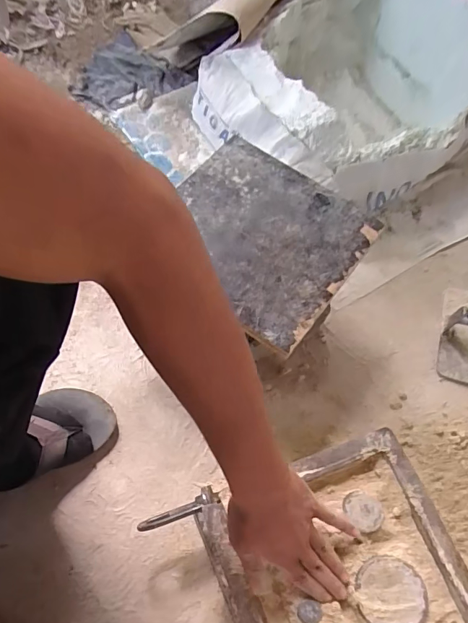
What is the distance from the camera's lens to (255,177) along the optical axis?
613 mm

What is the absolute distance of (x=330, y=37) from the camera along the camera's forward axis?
0.99m

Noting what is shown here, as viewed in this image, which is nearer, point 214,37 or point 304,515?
point 304,515

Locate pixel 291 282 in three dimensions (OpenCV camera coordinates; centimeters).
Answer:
(6.6, -3.0, 53.4)

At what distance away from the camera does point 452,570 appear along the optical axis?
434mm

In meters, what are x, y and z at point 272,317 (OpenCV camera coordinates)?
(0.043, 0.011, 0.504)

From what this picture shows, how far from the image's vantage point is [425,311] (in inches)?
28.91

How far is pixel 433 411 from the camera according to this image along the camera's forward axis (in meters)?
0.65

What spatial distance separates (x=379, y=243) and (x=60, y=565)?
70.4 centimetres

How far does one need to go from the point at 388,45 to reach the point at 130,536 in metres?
1.07

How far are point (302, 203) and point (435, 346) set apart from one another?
1.033 feet

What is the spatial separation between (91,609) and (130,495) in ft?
0.48

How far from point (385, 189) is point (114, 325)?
0.51m

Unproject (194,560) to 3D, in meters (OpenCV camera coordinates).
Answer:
(-0.050, 0.326, 0.507)

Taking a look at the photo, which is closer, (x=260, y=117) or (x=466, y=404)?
(x=466, y=404)

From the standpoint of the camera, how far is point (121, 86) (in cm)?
89.1

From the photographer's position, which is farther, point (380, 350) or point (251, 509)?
point (380, 350)

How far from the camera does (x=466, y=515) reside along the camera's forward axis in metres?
0.57

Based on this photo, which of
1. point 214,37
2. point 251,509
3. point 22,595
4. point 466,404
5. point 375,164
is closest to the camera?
point 251,509

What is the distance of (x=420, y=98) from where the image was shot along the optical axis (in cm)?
95.1

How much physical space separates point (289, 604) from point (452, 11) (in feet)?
3.65

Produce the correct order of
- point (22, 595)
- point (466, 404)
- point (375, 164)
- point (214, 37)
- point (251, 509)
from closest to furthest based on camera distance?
point (251, 509)
point (22, 595)
point (466, 404)
point (375, 164)
point (214, 37)

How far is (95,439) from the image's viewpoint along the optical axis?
555 millimetres
